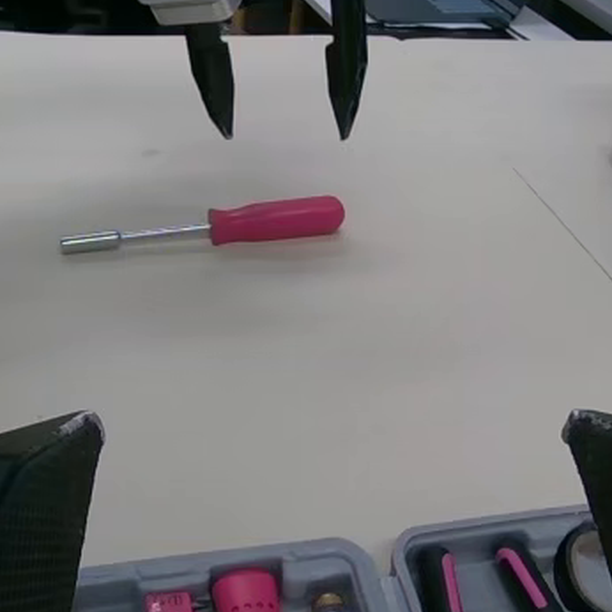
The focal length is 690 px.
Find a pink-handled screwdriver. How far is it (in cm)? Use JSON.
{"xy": [301, 216], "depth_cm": 42.3}
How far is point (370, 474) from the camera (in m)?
0.312
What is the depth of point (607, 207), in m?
0.496
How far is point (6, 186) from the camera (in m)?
0.454
